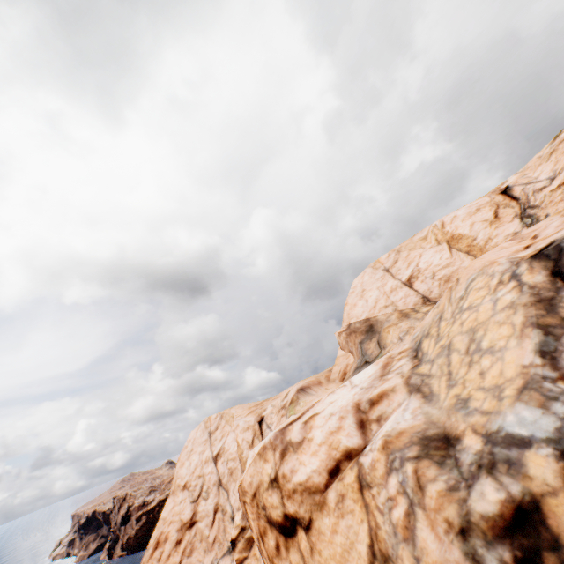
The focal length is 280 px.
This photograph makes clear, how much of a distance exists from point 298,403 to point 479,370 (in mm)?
25543

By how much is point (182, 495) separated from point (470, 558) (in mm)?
49046

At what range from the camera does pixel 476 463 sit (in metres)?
8.27

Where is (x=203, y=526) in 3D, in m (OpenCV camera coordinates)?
(-10.94, 33.93, 39.12)

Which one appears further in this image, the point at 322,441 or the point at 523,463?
the point at 322,441

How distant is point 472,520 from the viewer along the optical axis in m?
7.59

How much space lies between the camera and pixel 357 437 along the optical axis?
12.6 meters

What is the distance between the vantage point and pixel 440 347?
1222 centimetres

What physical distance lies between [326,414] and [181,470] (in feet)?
148

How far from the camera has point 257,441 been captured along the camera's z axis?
119 ft

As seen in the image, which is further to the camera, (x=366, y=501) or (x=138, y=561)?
(x=138, y=561)

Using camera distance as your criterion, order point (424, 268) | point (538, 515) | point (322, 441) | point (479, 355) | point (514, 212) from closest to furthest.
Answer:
1. point (538, 515)
2. point (479, 355)
3. point (322, 441)
4. point (514, 212)
5. point (424, 268)

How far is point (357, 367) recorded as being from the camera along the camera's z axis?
32.0 meters

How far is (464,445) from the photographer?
889 cm

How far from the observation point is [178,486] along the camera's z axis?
148 feet

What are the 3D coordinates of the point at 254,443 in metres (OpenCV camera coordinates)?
(-3.59, 20.89, 36.44)

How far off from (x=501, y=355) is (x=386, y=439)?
495 cm

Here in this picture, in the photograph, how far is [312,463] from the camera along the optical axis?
43.4 feet

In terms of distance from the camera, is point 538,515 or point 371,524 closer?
point 538,515

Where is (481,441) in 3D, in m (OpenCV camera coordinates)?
(6.01, 4.79, 8.49)

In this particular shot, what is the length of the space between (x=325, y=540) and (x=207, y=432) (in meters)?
42.1

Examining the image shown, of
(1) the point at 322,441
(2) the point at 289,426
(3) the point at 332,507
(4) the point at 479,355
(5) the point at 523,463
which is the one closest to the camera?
(5) the point at 523,463

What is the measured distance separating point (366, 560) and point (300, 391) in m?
23.7
